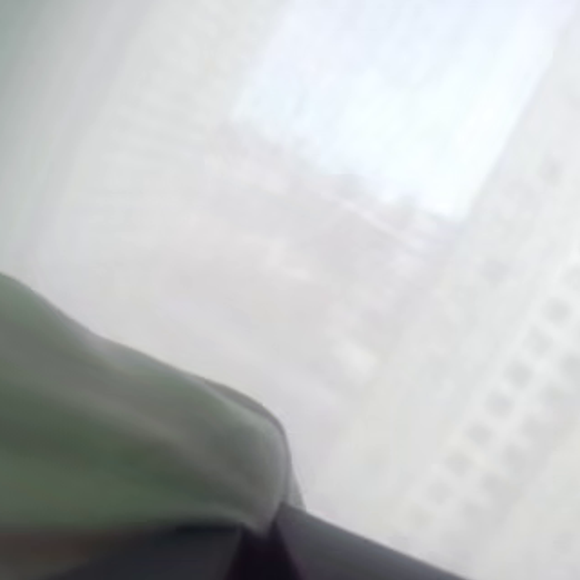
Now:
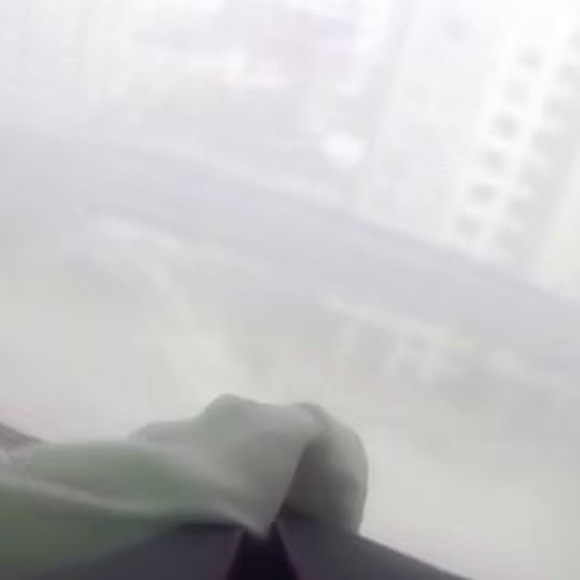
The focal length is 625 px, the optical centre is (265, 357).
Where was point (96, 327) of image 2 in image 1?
hidden
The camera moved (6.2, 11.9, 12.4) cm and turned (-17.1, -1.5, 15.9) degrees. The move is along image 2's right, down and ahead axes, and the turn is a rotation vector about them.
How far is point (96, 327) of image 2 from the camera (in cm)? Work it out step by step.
Match in image 1: hidden, so can't triangulate
Depth ≈ 70.0 cm
